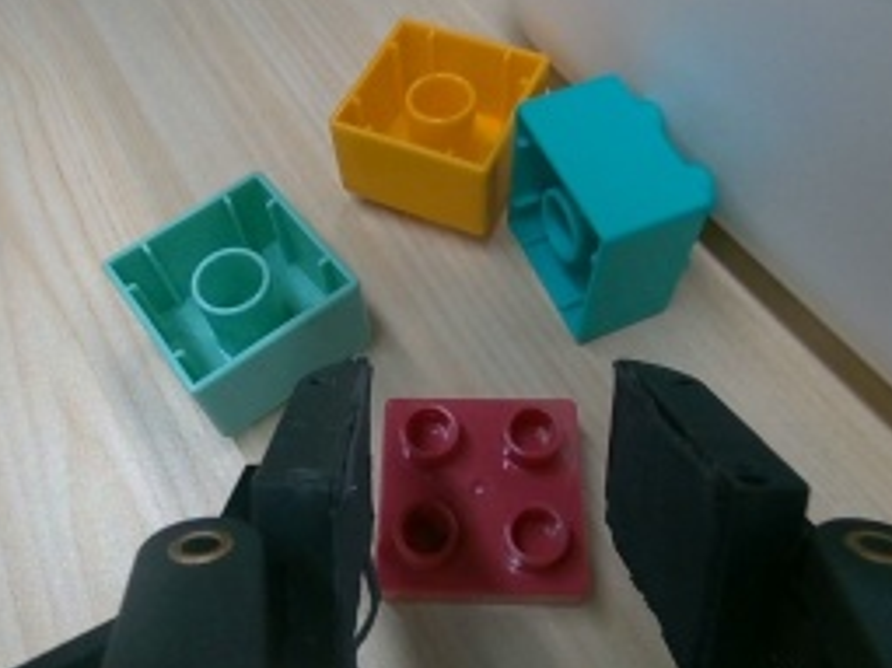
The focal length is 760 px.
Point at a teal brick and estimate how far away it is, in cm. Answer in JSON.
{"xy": [603, 197], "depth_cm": 11.8}
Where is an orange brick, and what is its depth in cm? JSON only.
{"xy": [439, 117], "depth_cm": 14.9}
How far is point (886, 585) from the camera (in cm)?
6.0
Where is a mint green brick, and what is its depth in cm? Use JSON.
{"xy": [232, 299], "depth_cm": 13.3}
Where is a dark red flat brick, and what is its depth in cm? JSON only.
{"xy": [487, 512], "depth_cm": 10.7}
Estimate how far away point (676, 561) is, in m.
0.077
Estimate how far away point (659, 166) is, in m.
0.120
